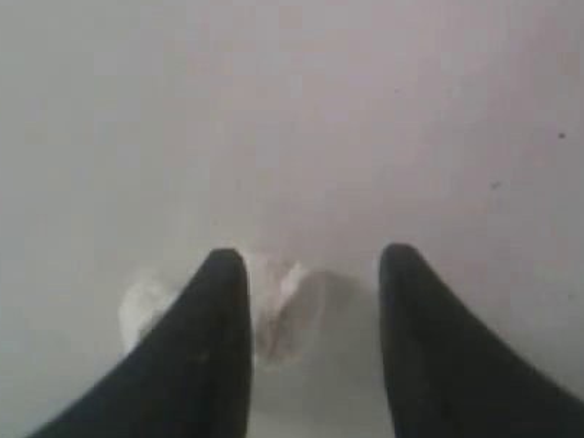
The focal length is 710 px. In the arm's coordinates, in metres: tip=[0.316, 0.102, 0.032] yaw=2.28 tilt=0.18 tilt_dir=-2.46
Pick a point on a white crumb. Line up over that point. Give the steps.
White crumb: at (281, 307)
Spot straight below the gripper: (305, 266)
Error right in the picture ~ -0.005 m
Error up in the picture ~ -0.007 m
Picture right, in the arm's axes = (cos(yaw), sin(yaw)) = (cos(2.28), sin(2.28)) = (-0.651, 0.759)
Picture up, in the arm's axes = (-sin(yaw), cos(yaw)) = (-0.759, -0.651)
Move = error right * picture right + error up * picture up = -0.005 * (-0.651, 0.759) + (-0.007) * (-0.759, -0.651) = (0.009, 0.001) m
Target = tip + move = (0.316, 0.102) + (0.009, 0.001) = (0.325, 0.103) m
Length of the move = sqrt(0.009**2 + 0.001**2) = 0.009 m
Lined up already (within 0.02 m)? 0.009 < 0.02, so yes
